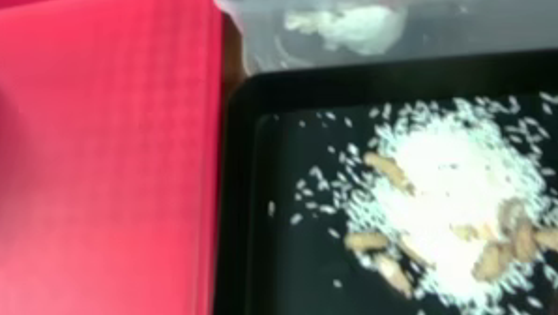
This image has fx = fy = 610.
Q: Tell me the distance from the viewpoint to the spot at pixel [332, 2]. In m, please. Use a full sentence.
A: The spot at pixel [332, 2] appears at a camera distance of 0.344m.
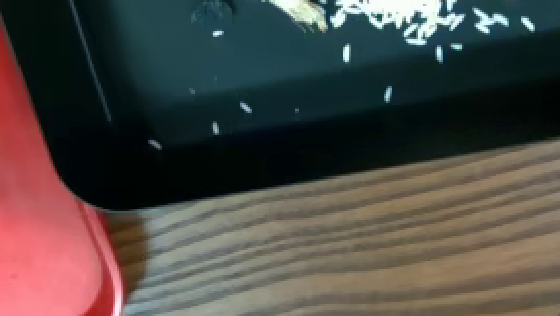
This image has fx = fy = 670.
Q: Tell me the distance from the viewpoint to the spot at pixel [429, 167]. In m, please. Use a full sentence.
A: The spot at pixel [429, 167] appears at a camera distance of 0.278m.
